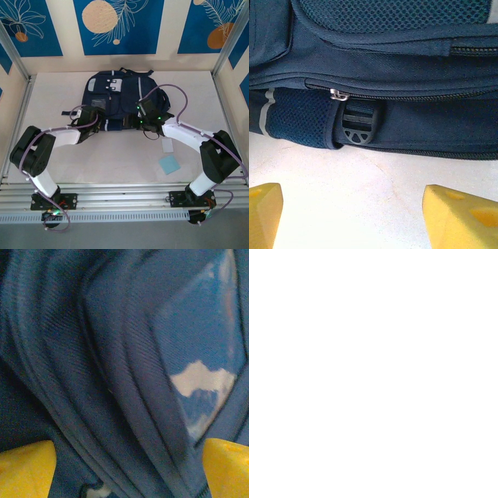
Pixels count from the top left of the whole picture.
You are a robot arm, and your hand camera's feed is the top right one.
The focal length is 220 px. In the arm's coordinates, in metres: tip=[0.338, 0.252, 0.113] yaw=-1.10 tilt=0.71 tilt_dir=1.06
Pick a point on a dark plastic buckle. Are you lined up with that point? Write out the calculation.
Dark plastic buckle: at (356, 127)
Going straight down, the gripper lands at: (401, 168)
Gap right in the image: about -0.031 m
Gap up in the image: about 0.034 m
Image right, in the arm's axes = (cos(yaw), sin(yaw)) = (cos(-1.10), sin(-1.10)) = (0.454, -0.891)
Image up, in the arm's axes = (-sin(yaw), cos(yaw)) = (0.891, 0.454)
Move = gap right * image right + gap up * image up = -0.031 * (0.454, -0.891) + 0.034 * (0.891, 0.454) = (0.016, 0.043) m
Goal = tip + move = (0.338, 0.252) + (0.016, 0.043) = (0.354, 0.295) m
Length of the move = sqrt(0.016^2 + 0.043^2) = 0.046 m
Lined up (within 0.02 m)? 0.046 >= 0.02, so no
